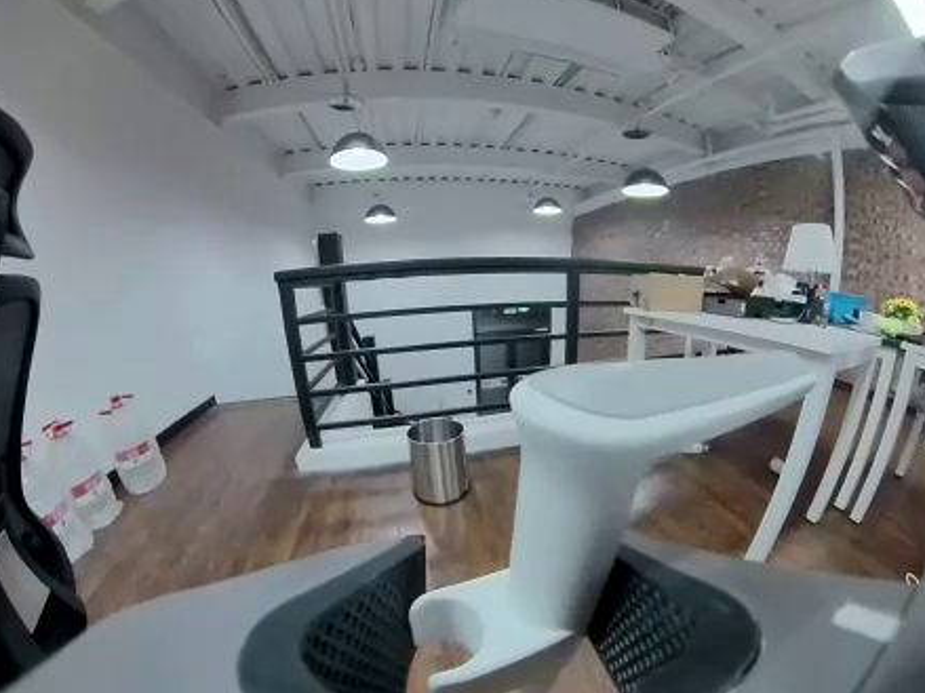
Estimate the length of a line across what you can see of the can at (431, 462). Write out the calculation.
Physical size ≈ 21.4 cm
Edge pixels: (412, 464), (464, 459)
Apparent size = √((464 − 412)² + (464 − 459)²) = 52 px
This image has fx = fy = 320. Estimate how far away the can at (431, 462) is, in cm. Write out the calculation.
Depth = focal length × physical size ÷ apparent size = 320 × 21.4 ÷ 52 = 131.7 cm
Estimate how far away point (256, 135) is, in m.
2.69
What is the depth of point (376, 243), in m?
5.99
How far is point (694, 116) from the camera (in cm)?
286.4
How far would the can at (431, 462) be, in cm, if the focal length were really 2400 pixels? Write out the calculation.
Depth = focal length × physical size ÷ apparent size = 2400 × 21.4 ÷ 52 = 987.7 cm
